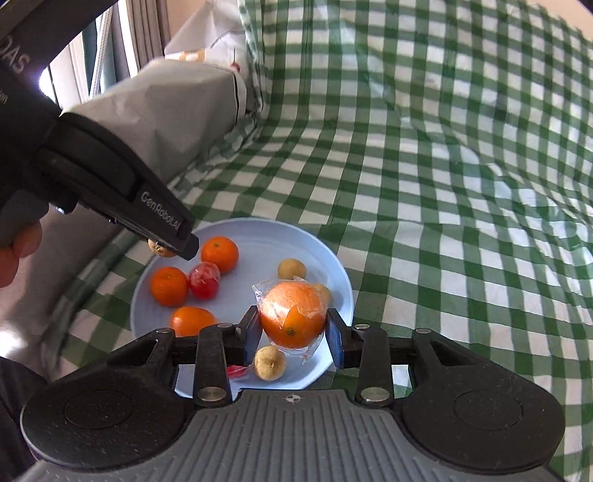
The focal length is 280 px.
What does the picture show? A gripper holds a plastic-wrapped orange fruit over a pale blue plate of small round fruits on a checked cloth.
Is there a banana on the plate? No, there isn't.
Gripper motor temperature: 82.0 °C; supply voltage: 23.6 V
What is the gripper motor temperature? The gripper motor temperature is 82.0 °C.
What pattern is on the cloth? The cloth has a checked pattern in green and white.
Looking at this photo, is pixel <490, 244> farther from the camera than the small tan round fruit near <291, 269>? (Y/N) Y.
